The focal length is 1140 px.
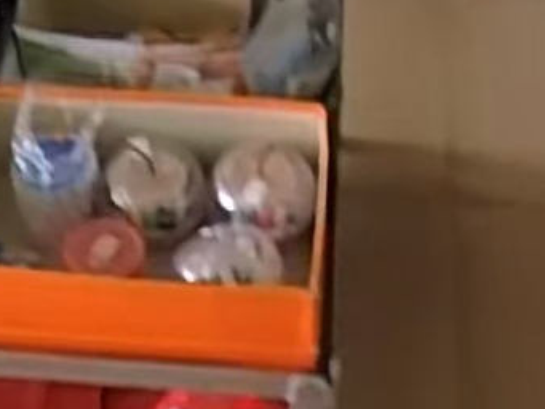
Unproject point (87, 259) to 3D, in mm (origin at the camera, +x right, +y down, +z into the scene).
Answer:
(-157, 47, 959)

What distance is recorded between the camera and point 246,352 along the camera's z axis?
0.94 metres

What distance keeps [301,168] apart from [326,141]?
0.116 ft

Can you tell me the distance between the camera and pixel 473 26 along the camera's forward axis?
2.38m

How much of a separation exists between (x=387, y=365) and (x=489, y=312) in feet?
0.66

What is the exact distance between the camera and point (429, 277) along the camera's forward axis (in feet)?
6.63

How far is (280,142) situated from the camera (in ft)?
3.29

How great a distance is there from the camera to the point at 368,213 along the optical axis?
2108 mm

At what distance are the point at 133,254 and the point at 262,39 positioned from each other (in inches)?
9.86

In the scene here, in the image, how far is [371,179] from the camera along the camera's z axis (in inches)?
84.26

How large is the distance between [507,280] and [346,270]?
27.9 cm

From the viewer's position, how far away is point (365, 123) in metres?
2.19

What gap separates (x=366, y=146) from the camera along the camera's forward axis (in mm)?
2168

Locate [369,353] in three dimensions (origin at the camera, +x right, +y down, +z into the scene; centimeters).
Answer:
(16.4, 25.1, 194.0)

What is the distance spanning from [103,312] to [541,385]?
1099mm

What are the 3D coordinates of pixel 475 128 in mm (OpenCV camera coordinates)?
(381, -143, 2154)

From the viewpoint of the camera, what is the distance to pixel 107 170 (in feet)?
3.32
